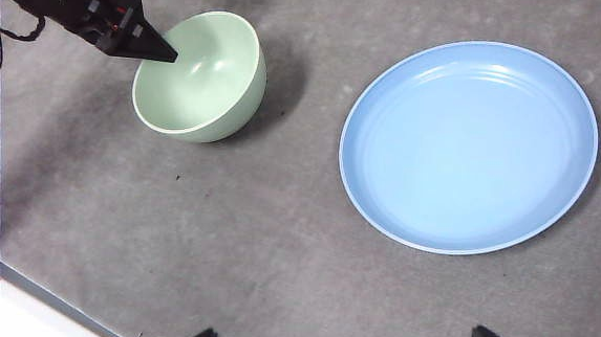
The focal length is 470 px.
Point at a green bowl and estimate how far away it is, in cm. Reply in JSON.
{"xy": [201, 97], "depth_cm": 50.2}
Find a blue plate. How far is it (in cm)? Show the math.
Location: (469, 142)
Opposite edges: (340, 148), (597, 148)
Size in pixels = 597 - 340 = 257 px
Actual size ~ 19.9 cm
Distance from the camera = focal length * actual size / size in pixels = 470 * 19.9 / 257 = 36.4 cm
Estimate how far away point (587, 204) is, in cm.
35.9
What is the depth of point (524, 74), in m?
0.40
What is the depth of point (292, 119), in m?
0.47
